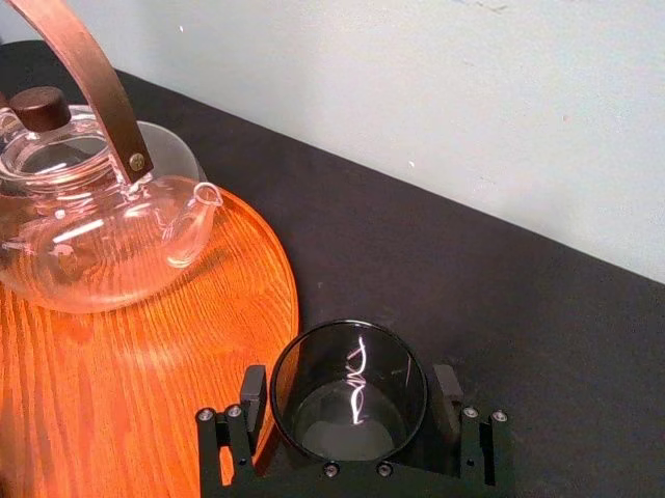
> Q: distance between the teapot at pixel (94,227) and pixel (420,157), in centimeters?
around 24.8 cm
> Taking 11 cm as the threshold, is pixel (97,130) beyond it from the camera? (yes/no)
yes
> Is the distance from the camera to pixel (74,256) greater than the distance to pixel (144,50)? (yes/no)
no
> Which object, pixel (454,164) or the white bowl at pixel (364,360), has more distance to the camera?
I can't find the white bowl in this picture.
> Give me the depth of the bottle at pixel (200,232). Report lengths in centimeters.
I can't find the bottle in this picture.
